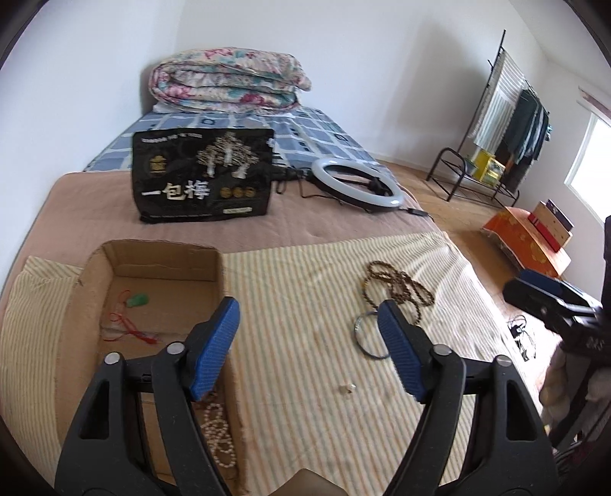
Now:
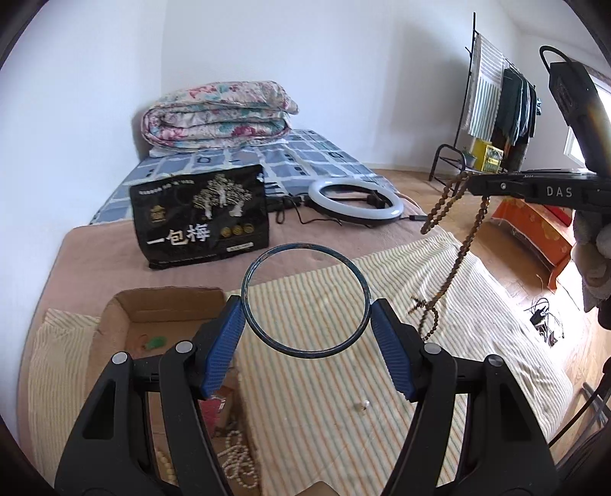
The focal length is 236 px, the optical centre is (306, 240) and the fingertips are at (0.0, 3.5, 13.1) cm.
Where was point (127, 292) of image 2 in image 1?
[115, 242]
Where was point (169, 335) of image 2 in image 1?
[154, 295]
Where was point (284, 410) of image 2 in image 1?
[268, 385]
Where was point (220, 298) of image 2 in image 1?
[214, 258]
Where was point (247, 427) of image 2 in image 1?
[228, 401]
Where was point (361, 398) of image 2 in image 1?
[347, 380]
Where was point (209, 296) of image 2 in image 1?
[202, 255]
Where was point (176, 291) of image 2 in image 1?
[168, 246]
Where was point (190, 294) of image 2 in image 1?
[182, 251]
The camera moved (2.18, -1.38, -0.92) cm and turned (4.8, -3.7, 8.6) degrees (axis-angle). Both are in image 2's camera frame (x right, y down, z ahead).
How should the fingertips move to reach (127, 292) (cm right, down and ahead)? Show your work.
In image 1: (115, 242)
Lens distortion: too large to triangulate
Depth ≈ 23.2 cm
Right of the camera ≈ -22.8 cm
Down from the camera ≈ 6.6 cm
Offset = (right, down, depth) - fingertips = (-22.8, 6.6, 23.2) - (0.0, 3.5, 13.1) = (-22.8, 3.1, 10.1) cm
Would the fingertips close on that exact spot? no
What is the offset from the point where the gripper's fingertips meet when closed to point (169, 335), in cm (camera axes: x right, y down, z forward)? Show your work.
In image 1: (154, 295)
Lens distortion: too large to triangulate
Depth ≈ 25.4 cm
Right of the camera ≈ -18.0 cm
Down from the camera ≈ 12.6 cm
Offset = (right, down, depth) - fingertips = (-18.0, 12.6, 25.4) - (0.0, 3.5, 13.1) = (-18.0, 9.1, 12.3) cm
Would the fingertips close on that exact spot? no
